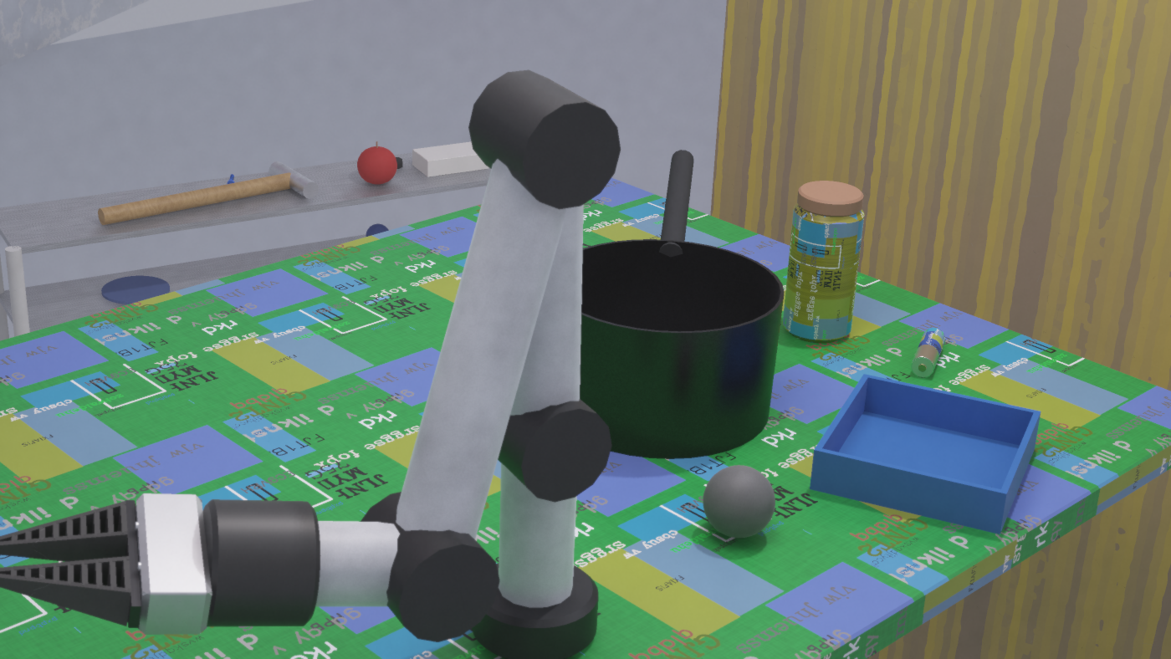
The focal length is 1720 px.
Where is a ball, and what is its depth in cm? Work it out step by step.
Pixel: (738, 501)
Edges: (738, 465), (738, 537)
Size in the image = 537 - 465 = 72 px
Real size ≈ 5.3 cm
Distance from the camera = focal length × real size / size in the image = 1720 × 5.3 / 72 = 126.6 cm
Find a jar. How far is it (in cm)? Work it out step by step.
Pixel: (823, 261)
Edges: (816, 342), (831, 182)
Size in the image = √((831 - 816)² + (342 - 182)²) = 161 px
Real size ≈ 15.0 cm
Distance from the camera = focal length × real size / size in the image = 1720 × 15.0 / 161 = 160.2 cm
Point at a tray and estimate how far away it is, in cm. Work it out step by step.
Pixel: (929, 446)
Edges: (828, 427), (1024, 473)
Size in the image = √((1024 - 828)² + (473 - 427)²) = 201 px
Real size ≈ 15.7 cm
Distance from the camera = focal length × real size / size in the image = 1720 × 15.7 / 201 = 134.3 cm
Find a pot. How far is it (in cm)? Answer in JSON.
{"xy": [677, 370], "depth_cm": 137.1}
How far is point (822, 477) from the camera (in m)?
1.36
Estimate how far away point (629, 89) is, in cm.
554.1
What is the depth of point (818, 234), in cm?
157.6
